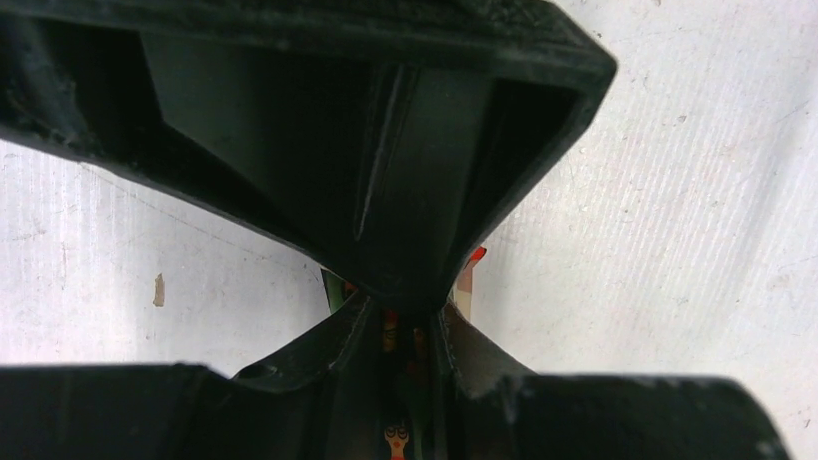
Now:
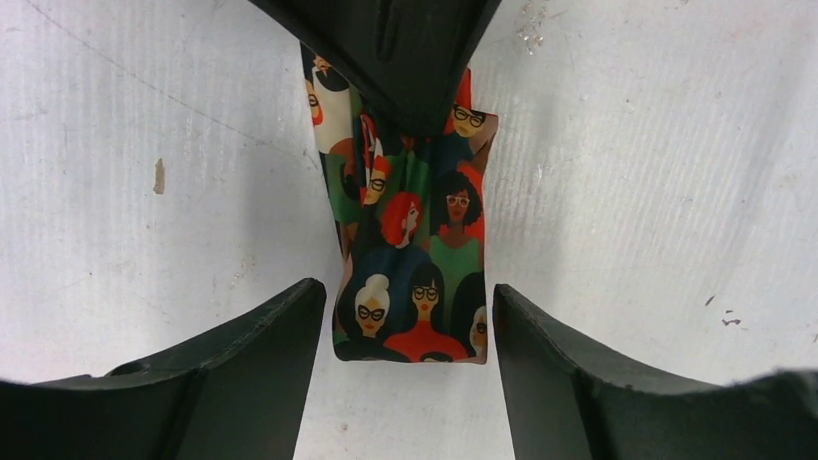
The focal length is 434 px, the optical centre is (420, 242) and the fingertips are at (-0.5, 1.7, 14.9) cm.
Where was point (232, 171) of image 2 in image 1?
[233, 284]
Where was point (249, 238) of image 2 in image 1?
[249, 347]
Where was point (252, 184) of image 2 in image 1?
[253, 296]
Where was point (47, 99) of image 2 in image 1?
[45, 220]
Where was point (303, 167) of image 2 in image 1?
[304, 279]
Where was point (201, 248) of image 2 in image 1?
[201, 356]
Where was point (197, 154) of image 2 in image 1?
[197, 269]
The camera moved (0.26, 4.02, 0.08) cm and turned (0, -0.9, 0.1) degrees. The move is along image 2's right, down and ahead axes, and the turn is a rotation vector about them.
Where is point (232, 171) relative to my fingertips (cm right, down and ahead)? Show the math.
Same point in image 1: (233, 284)
Lens distortion: small
With the camera's turn undone = (233, 284) rotated by (0, 0.9, -0.1) degrees = (241, 284)
Shift in y = 284 - 171 = 113 px
Pixels from centre = 284 - 242 = 42 px
Depth = (focal length * move down - pixels from centre * move ahead) / shift = (434 * 4.02 - 42 * 0.08) / 113 = (1744.68 - 3.36) / 113 = 1741.32 / 113 = 15.4 cm
Right of the camera = (x - centre x) * depth / focal length = (232 - 420) * 15.4 / 434 = -6.7 cm
Down from the camera = (y - centre y) * depth / focal length = (171 - 242) * 15.4 / 434 = -2.5 cm
Offset = (right, down, depth) - fingertips = (-6.7, -2.5, 15.4) - (-0.5, 1.7, 14.9) = (-6.2, -4.2, 0.5) cm
If I closed now, would that point be between the fingertips? no
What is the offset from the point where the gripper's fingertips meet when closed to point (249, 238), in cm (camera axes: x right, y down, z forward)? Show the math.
Same point in image 1: (249, 347)
Lens distortion: small
With the camera's turn undone = (249, 347) rotated by (0, 0.9, -0.1) degrees = (257, 347)
Shift in y = 347 - 238 = 109 px
Pixels from centre = 347 - 242 = 105 px
Depth = (focal length * move down - pixels from centre * move ahead) / shift = (434 * 4.02 - 105 * 0.08) / 109 = (1744.68 - 8.4) / 109 = 1736.28 / 109 = 15.9 cm
Right of the camera = (x - centre x) * depth / focal length = (249 - 420) * 15.9 / 434 = -6.3 cm
Down from the camera = (y - centre y) * depth / focal length = (238 - 242) * 15.9 / 434 = -0.1 cm
Offset = (right, down, depth) - fingertips = (-6.3, -0.1, 15.9) - (-0.5, 1.7, 14.9) = (-5.8, -1.8, 1.0) cm
If I closed now, would that point be between the fingertips? no
